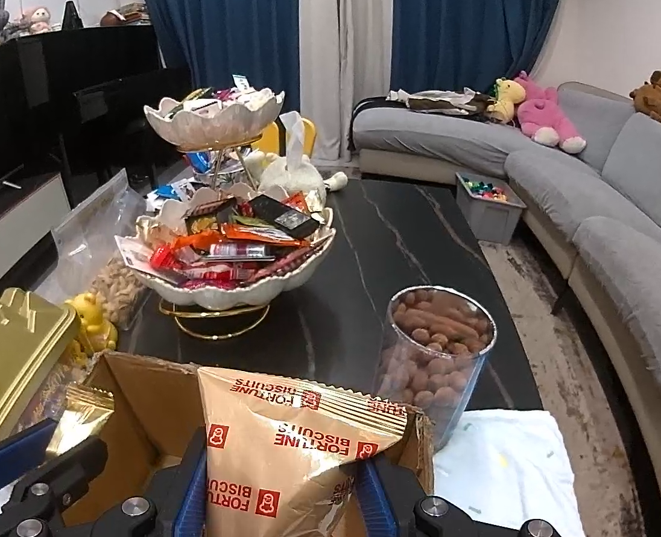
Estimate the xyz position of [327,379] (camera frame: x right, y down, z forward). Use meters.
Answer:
(-0.003, 0.127, 0.415)

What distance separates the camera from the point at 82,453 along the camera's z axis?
0.11 m

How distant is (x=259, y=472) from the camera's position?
3.50 inches

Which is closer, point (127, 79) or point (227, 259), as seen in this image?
point (227, 259)

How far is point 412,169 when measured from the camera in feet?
5.74

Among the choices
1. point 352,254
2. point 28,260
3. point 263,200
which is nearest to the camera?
point 263,200

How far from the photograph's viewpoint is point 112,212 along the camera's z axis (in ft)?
1.64

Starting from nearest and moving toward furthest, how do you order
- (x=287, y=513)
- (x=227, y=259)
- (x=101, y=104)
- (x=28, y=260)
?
(x=287, y=513) < (x=227, y=259) < (x=28, y=260) < (x=101, y=104)

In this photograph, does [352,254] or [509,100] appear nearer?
[352,254]

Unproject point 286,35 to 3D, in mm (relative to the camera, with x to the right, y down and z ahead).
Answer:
(-219, -1504, 2027)

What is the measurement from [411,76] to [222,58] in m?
1.22

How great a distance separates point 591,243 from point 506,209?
1.923 ft

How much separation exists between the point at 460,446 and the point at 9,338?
0.47 m

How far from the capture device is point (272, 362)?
1.419 ft

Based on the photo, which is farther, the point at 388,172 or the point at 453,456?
the point at 388,172

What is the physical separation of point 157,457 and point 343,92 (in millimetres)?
2359

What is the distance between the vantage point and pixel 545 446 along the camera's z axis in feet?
1.08

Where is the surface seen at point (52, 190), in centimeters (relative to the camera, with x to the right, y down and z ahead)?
(-115.4, -39.3, 124.3)

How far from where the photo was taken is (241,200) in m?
0.55

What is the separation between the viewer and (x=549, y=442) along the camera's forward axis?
0.34 m

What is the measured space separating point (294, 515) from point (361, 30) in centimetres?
258.6

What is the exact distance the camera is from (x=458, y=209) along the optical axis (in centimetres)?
85.5

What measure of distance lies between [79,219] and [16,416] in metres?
0.29
